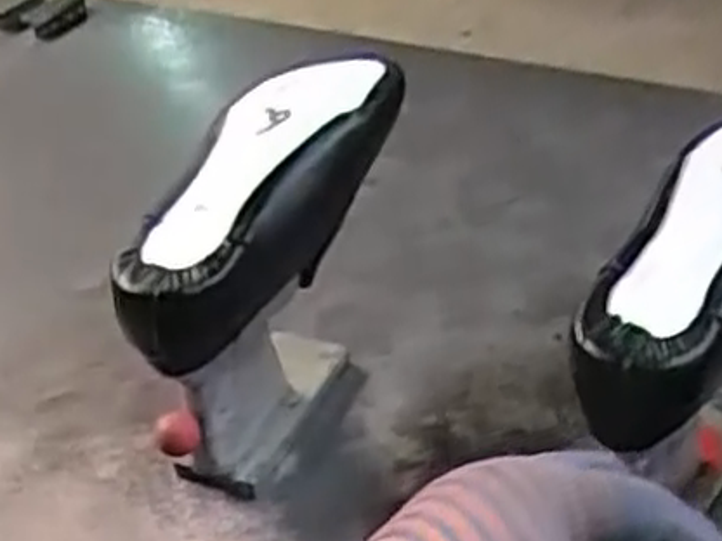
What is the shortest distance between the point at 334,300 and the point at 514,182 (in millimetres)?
271

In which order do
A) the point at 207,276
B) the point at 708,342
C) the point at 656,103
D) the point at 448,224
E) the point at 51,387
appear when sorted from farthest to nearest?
the point at 656,103 > the point at 448,224 > the point at 51,387 > the point at 207,276 > the point at 708,342

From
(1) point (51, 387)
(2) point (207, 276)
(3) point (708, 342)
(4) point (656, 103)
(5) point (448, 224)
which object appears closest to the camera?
(3) point (708, 342)

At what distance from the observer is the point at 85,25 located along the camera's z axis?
131.5 centimetres

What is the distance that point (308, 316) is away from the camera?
2.991ft

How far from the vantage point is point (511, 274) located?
3.182 ft

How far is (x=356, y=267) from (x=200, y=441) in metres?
0.267

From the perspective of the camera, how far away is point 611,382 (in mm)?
582

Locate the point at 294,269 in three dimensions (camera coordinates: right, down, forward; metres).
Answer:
(-0.042, -0.001, 0.736)

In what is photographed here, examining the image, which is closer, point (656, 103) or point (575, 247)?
point (575, 247)

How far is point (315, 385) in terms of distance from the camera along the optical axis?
0.811m

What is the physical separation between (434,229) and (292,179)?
29.0cm

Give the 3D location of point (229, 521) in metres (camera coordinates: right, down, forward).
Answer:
(-0.081, 0.156, 0.736)

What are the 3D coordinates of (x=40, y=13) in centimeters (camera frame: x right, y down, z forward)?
(-36.1, -29.1, 133.1)

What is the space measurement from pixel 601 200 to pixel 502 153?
0.469ft

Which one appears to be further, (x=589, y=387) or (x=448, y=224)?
(x=448, y=224)

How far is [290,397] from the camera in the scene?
789 millimetres

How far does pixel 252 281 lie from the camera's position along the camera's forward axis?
695 millimetres

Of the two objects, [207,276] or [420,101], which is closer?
[207,276]

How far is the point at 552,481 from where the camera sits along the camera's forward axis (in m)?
0.324

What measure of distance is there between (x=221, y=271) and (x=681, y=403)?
260 mm

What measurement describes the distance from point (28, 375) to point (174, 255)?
212 mm

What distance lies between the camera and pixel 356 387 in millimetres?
831
